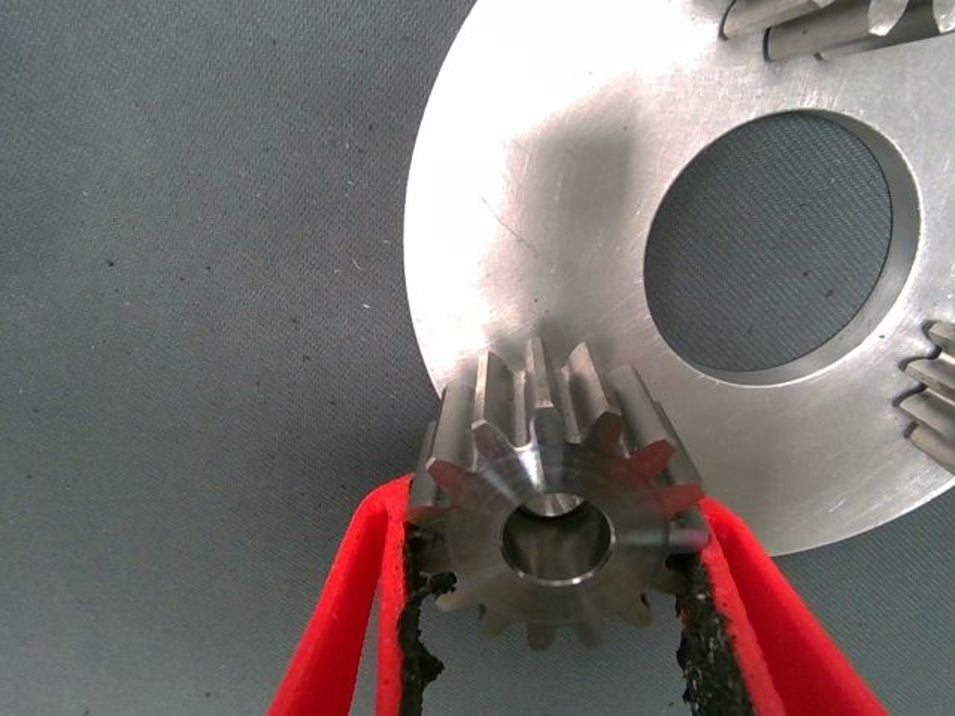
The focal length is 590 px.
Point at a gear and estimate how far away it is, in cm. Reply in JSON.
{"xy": [569, 551], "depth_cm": 8.4}
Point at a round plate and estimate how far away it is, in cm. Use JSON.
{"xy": [569, 112], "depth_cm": 10.0}
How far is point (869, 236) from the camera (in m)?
0.115
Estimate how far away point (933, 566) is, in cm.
14.7
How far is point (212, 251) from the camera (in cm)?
11.3
